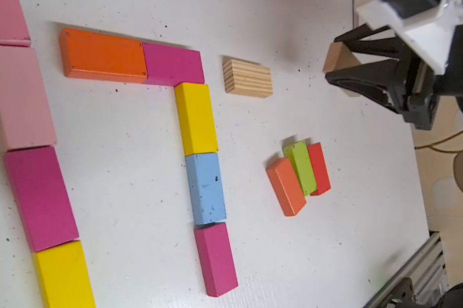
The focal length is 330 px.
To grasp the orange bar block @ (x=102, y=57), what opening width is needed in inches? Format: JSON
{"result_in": 1.3}
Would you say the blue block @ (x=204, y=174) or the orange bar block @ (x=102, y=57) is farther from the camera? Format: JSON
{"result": "blue block"}
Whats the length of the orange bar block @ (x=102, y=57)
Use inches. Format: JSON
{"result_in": 2.4}
